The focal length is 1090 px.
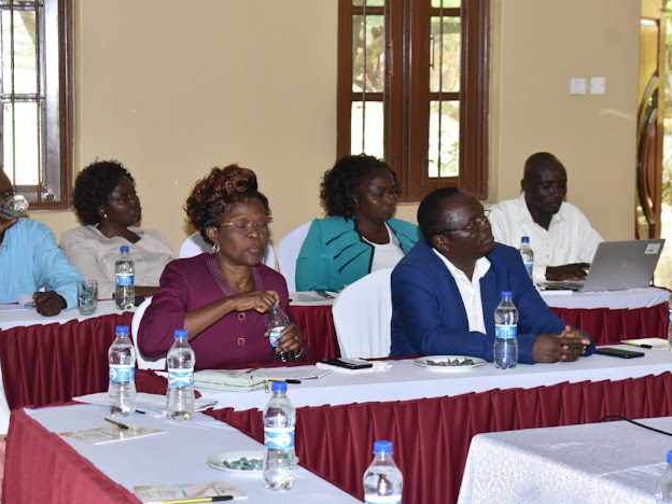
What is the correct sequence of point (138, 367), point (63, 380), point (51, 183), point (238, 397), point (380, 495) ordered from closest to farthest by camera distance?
point (380, 495)
point (238, 397)
point (138, 367)
point (63, 380)
point (51, 183)

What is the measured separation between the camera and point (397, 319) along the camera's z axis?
12.7 ft

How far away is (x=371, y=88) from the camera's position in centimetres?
714

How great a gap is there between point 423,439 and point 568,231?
3.38 m

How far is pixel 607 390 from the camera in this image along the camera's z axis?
3270 millimetres

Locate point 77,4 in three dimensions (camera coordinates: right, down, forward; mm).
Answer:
(-1539, -1469, 6488)

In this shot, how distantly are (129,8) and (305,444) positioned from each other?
433 centimetres

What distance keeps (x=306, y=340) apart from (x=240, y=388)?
5.55 feet

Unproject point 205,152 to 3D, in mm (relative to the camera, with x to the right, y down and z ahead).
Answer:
(-815, -621, 6787)

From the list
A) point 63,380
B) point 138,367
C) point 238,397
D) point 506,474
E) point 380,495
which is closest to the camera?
point 380,495

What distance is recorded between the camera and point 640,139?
8.89 m

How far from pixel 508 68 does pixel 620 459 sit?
5.43 m

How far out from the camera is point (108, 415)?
275 centimetres

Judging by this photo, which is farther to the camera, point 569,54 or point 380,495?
point 569,54

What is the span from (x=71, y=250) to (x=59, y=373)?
3.94 ft

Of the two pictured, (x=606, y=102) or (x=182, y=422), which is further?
(x=606, y=102)

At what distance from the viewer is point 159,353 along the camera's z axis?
3.44m

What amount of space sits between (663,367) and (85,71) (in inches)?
166

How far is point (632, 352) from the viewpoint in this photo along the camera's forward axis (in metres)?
3.63

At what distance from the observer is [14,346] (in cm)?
416

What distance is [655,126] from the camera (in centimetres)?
892

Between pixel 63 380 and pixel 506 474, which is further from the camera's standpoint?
pixel 63 380

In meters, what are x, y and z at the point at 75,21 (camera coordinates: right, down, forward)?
(-1.55, -1.37, 6.49)
